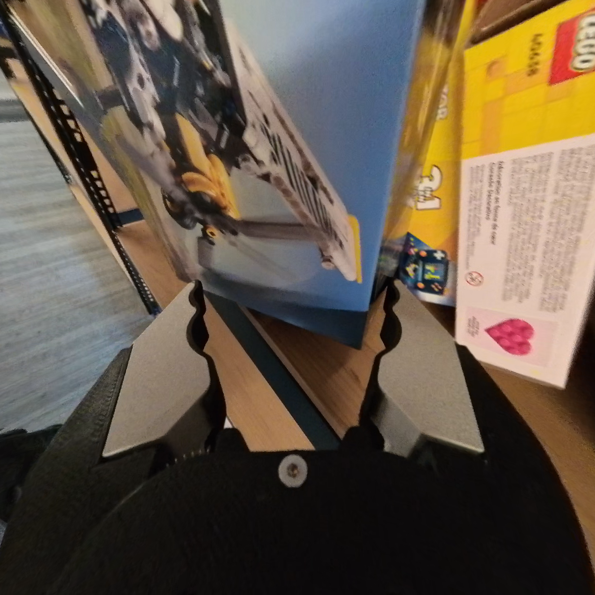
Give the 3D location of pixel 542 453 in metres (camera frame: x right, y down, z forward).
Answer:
(0.055, 0.035, 0.056)

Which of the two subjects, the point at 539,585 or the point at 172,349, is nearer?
the point at 539,585

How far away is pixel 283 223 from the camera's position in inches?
3.73

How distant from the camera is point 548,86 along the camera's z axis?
10.7 cm

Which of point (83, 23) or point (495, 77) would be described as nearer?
point (83, 23)

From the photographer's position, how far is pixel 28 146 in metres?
2.010

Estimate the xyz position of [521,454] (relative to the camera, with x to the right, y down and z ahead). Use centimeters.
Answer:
(5.0, 3.5, 5.6)

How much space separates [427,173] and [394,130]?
131 millimetres

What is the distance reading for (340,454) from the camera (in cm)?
5.3

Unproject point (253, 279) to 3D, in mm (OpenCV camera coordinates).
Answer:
(-23, -9, 129)

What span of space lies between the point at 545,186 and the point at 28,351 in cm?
177.8

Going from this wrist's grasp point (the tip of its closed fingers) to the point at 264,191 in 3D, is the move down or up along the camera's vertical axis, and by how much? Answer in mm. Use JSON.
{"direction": "up", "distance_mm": 25}

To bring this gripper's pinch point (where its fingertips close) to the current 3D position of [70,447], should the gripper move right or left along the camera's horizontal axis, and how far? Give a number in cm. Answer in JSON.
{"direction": "left", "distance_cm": 5.1}

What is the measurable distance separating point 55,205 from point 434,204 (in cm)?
241.1

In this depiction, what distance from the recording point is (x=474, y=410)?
65 mm

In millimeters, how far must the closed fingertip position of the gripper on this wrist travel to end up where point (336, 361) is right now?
67

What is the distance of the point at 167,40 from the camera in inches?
2.89

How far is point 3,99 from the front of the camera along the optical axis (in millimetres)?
2312

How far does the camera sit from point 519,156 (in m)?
0.124

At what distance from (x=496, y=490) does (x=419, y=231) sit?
0.172 meters

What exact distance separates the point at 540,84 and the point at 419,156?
0.072 m

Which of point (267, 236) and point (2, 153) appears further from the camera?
point (2, 153)

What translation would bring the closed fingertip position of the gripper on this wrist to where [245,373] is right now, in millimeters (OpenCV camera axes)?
(-138, 218, 516)

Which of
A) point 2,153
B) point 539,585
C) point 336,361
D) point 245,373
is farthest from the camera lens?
point 2,153

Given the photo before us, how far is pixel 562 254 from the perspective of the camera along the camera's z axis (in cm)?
12.7

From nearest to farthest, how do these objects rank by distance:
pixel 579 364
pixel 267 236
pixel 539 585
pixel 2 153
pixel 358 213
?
pixel 539 585
pixel 358 213
pixel 267 236
pixel 579 364
pixel 2 153

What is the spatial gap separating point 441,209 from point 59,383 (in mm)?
1587
